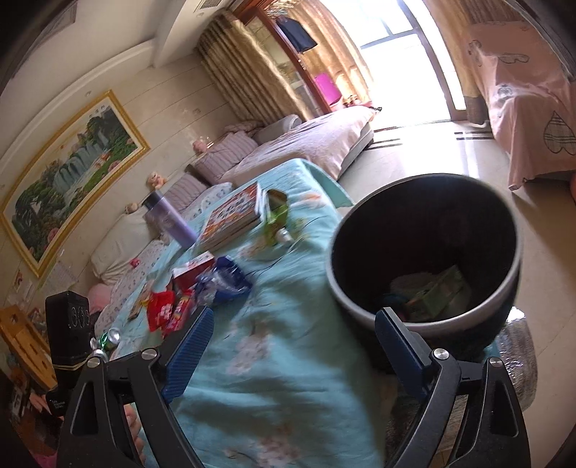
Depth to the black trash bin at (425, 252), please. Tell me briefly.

I'd say 28.5 centimeters.

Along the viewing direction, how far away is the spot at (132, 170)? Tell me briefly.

It's roughly 189.1 centimeters from the lens.

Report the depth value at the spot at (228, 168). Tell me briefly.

The spot at (228, 168) sits about 215.4 centimeters away.

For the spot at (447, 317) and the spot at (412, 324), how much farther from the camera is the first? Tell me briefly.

My estimate is 8.6 centimeters.

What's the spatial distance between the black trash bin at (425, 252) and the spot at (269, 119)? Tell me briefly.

269.4 centimeters

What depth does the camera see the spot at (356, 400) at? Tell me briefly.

I'd say 12.7 centimeters.

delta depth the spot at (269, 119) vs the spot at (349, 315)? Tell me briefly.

222.9 centimeters more distance.

